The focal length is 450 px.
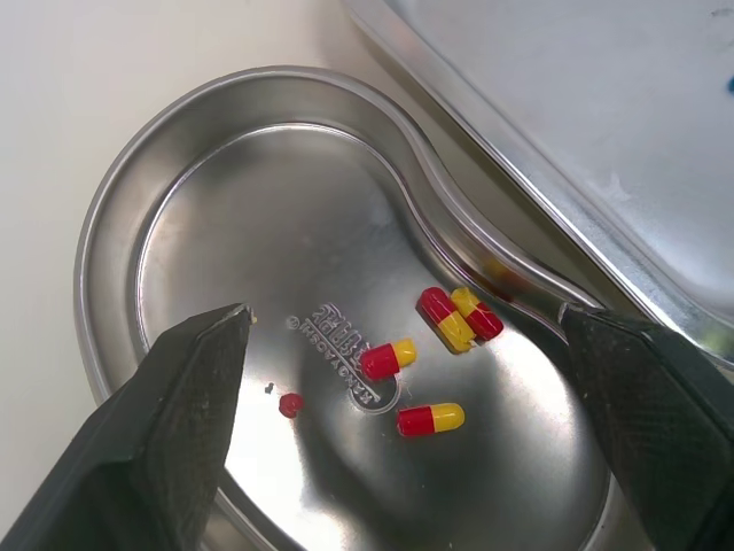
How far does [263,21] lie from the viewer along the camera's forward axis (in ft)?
0.582

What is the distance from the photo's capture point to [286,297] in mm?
147

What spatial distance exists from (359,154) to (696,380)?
0.116m

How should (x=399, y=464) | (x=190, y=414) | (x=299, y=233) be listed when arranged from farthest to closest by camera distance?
(x=299, y=233), (x=399, y=464), (x=190, y=414)

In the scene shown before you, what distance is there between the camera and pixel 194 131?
0.487ft

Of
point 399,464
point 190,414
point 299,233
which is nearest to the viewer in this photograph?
point 190,414

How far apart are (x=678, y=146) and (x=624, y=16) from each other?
0.192 feet

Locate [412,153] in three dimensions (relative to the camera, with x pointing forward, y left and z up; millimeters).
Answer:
(136, -11, 37)

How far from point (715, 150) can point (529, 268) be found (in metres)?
0.090

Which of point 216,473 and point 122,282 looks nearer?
point 216,473

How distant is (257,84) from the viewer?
0.145 metres

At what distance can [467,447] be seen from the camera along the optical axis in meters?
0.128

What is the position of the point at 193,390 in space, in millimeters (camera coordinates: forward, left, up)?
(68, 28, -18)

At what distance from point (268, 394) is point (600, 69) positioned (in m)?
0.164

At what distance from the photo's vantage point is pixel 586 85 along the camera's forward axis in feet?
0.540

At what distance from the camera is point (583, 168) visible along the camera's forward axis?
0.155 meters

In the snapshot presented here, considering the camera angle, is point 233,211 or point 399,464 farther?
point 233,211

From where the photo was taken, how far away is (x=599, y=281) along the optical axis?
126 millimetres

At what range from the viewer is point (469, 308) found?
13.2 cm

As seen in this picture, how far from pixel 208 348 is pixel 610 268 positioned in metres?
0.108

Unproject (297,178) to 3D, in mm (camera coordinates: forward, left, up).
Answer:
(156, 27, 34)

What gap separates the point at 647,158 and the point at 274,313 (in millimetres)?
137
